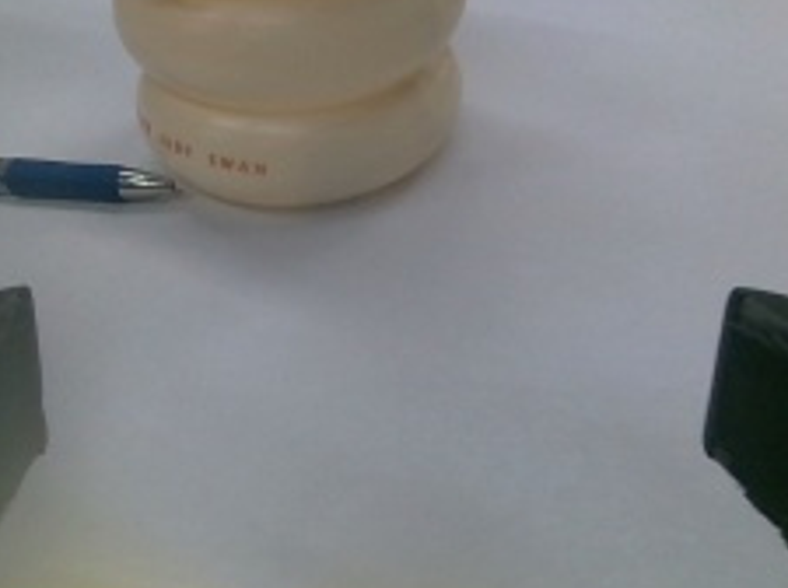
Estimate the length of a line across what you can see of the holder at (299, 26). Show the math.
Actual size ≈ 9.1 cm
Opposite edges: (117, 29), (453, 29)
Apparent size = 453 − 117 = 336 px
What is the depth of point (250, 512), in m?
0.15
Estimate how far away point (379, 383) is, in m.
0.17
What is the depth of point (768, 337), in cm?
8.1
